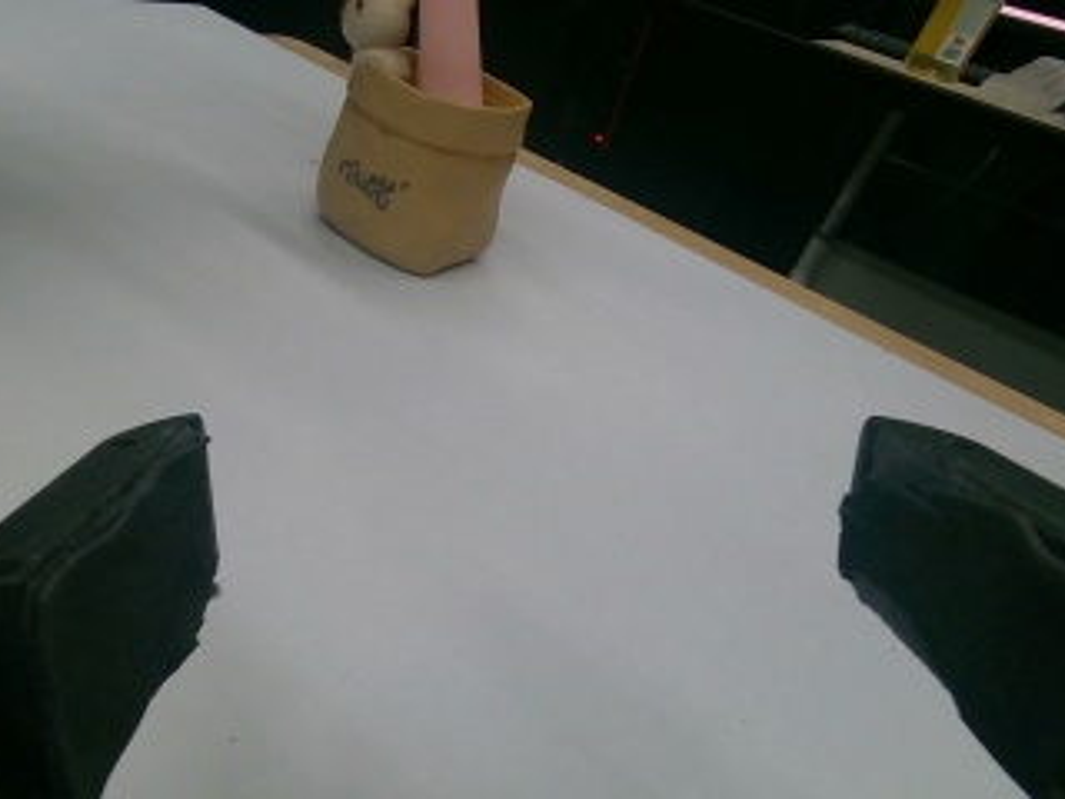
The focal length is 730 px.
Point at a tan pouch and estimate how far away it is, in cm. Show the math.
Location: (421, 158)
Edges: (332, 138), (501, 190)
Apparent size = √((501 - 332)² + (190 - 138)²) = 177 px
Real size ≈ 7.7 cm
Distance = focal length · real size / apparent size = 730 · 7.7 / 177 = 31.8 cm
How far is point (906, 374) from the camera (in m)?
0.376
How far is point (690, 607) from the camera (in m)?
0.205
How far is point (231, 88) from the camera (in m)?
0.470
